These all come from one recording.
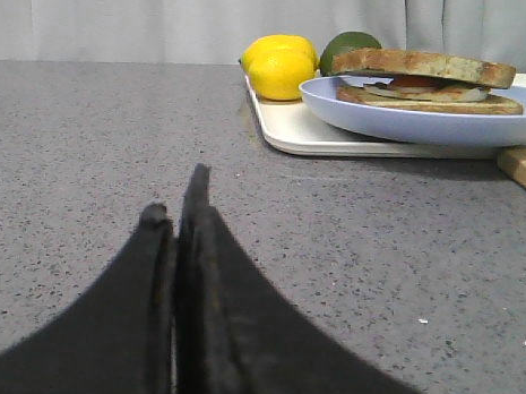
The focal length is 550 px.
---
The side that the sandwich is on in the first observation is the right.
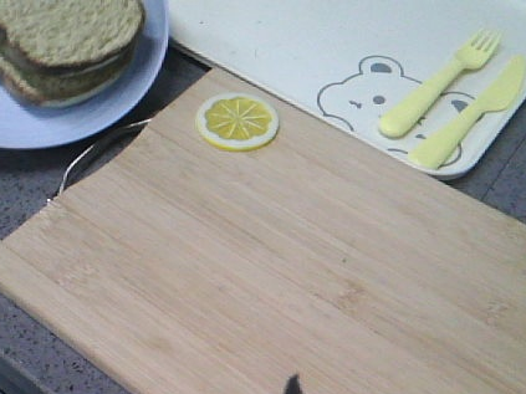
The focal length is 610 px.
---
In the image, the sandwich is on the left.
